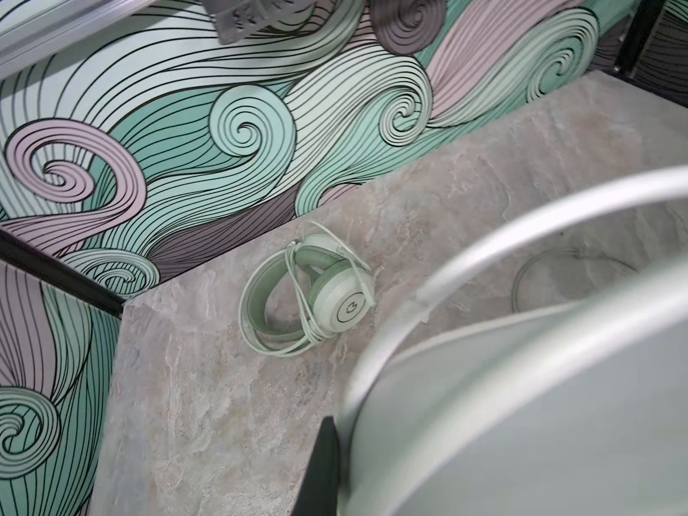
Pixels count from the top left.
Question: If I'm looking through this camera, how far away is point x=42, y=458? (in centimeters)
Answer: about 43.1 centimetres

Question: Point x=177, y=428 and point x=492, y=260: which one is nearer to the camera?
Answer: point x=492, y=260

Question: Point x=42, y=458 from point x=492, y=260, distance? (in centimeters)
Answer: about 67.8 centimetres

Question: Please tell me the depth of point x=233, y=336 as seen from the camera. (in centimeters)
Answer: about 51.0 centimetres

